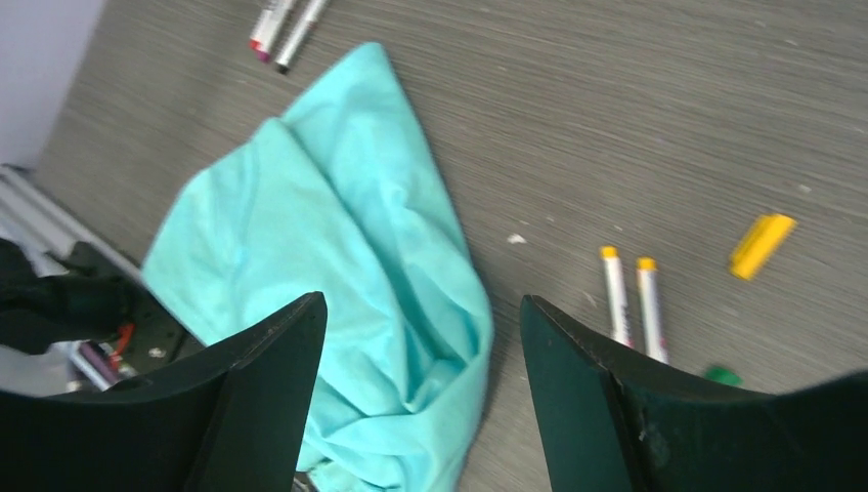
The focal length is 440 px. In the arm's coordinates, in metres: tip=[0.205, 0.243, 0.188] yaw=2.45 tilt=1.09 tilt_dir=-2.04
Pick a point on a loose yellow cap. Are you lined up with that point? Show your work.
Loose yellow cap: pixel (762, 244)
Where the gripper would land, going straight down: (519, 316)
Gap right in the picture: about 0.144 m
Gap up in the picture: about 0.040 m
Picture right, in the arm's axes = (cos(yaw), sin(yaw)) = (cos(2.45), sin(2.45)) = (-0.770, 0.638)
Picture up, in the arm's axes = (-sin(yaw), cos(yaw)) = (-0.638, -0.770)
Move = gap right * picture right + gap up * picture up = 0.144 * (-0.770, 0.638) + 0.040 * (-0.638, -0.770) = (-0.136, 0.061) m
Target = tip + move = (0.205, 0.243) + (-0.136, 0.061) = (0.069, 0.304) m
Length of the move = sqrt((-0.136)^2 + 0.061^2) = 0.149 m
Lined up (within 0.02 m)? 0.149 >= 0.02, so no
